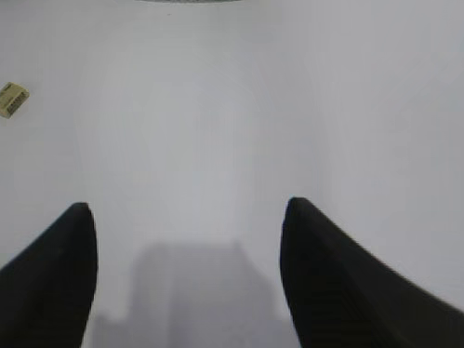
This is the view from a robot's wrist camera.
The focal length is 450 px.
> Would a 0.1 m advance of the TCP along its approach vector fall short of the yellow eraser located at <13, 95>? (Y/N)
Y.
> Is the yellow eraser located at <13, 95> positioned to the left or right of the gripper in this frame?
Left.
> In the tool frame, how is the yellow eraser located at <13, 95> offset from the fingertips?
Left: 0.157 m, down: 0.065 m and forward: 0.306 m.
